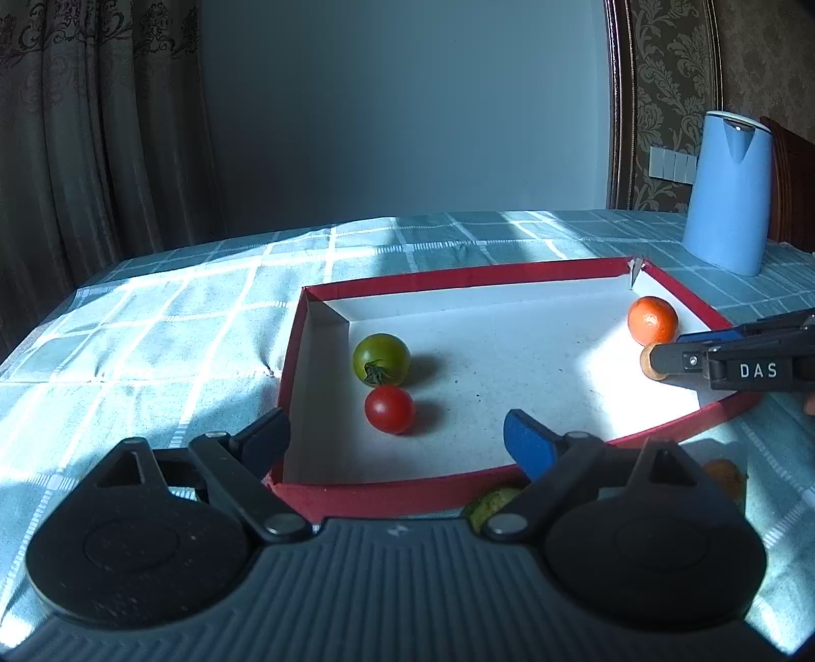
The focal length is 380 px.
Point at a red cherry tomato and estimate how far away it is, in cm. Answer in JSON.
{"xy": [389, 410], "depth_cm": 19.0}
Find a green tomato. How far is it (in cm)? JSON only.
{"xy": [382, 359], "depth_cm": 21.5}
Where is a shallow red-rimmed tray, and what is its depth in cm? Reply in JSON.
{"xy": [457, 277], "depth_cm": 30.6}
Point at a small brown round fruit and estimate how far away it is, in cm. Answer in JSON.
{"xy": [647, 359], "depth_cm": 21.3}
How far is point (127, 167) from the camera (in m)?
0.697
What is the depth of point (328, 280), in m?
0.384
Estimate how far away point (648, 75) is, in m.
0.691
